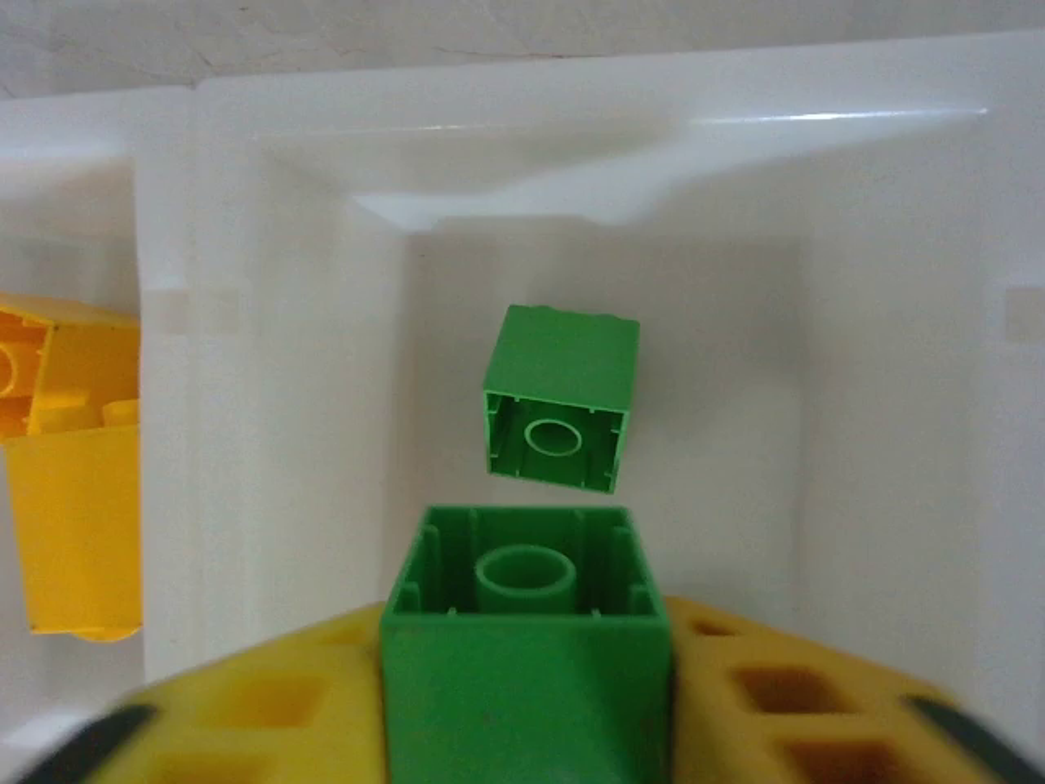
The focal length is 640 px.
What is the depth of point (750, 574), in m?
0.158
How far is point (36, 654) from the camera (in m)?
0.200
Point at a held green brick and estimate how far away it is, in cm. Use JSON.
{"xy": [526, 654], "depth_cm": 7.0}
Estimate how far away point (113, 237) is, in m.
0.177
